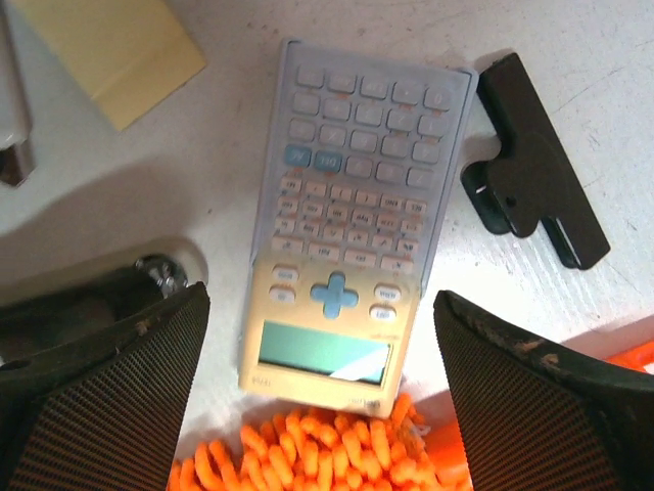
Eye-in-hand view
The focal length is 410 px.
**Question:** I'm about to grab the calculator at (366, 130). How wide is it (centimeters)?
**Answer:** In reality, the calculator at (366, 130) is 7.9cm wide.

